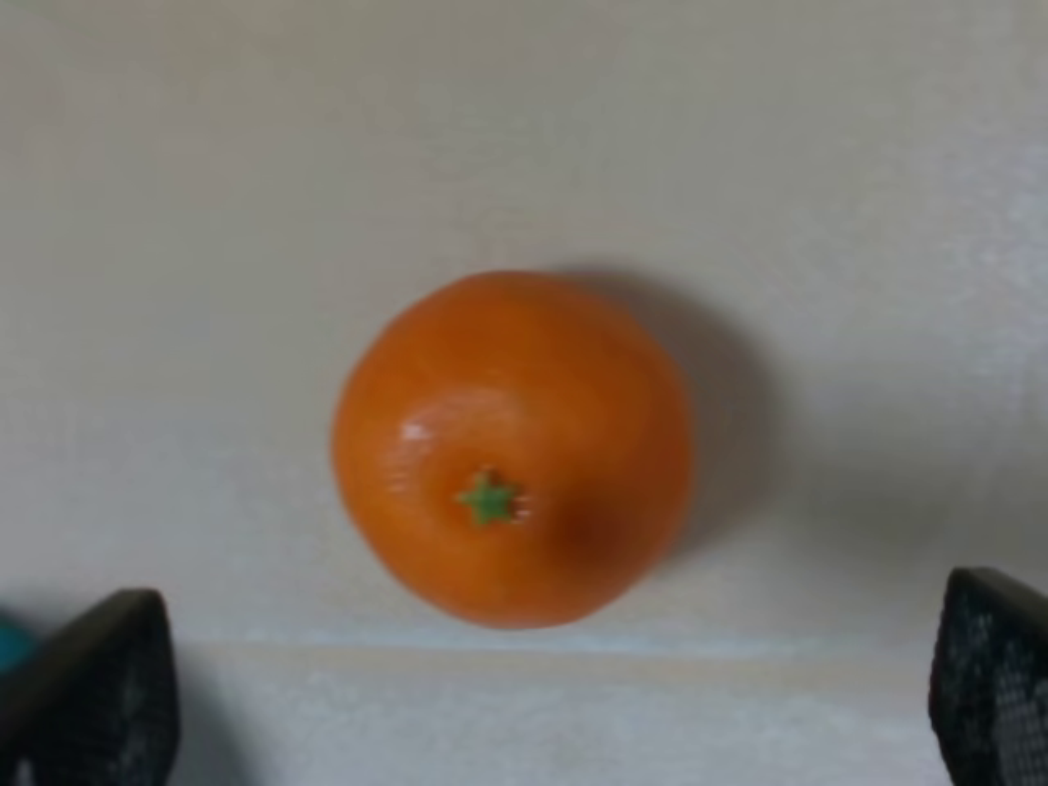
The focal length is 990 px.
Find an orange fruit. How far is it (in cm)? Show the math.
Position in the image: (511, 441)
Edge pixels: (390, 324), (641, 574)
Size in pixels = √((641 - 390)² + (574 - 324)²) = 354 px
True size ≈ 7.0 cm
Distance from the camera = focal length · true size / size in pixels = 990 · 7.0 / 354 = 19.6 cm
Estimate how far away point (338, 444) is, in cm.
19.4
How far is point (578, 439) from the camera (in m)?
0.18
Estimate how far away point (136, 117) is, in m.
0.24
